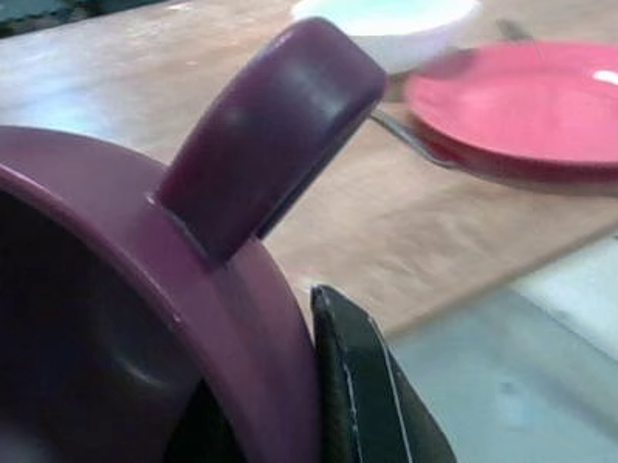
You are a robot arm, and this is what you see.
Q1. Measure the thick handle seen at (271,138) to the spot at (151,375), straight line. A rough figure will do. Say it as you would aloud. Write "None" for anything that's not in the picture.
A1. three inches

Q2. Calculate the distance from the spot at (154,44) to the spot at (47,138). A rough figure will do. Say it as you would aloud.
A2. twenty-seven inches

